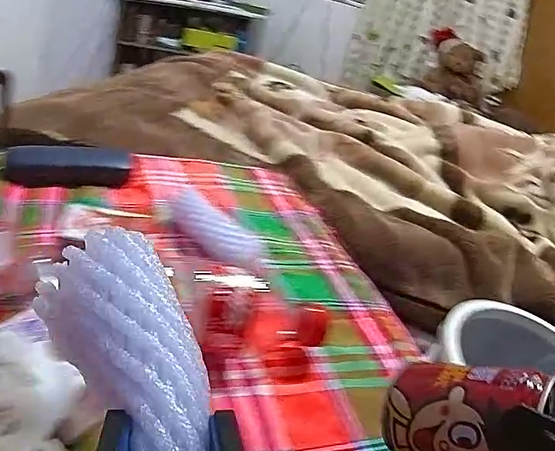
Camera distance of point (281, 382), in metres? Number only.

0.303

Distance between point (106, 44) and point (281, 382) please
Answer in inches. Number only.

90.8

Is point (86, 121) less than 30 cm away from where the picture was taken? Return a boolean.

false

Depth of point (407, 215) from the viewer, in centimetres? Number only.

79.0

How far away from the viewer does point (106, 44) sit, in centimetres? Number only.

219.3

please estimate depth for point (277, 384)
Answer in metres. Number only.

0.301

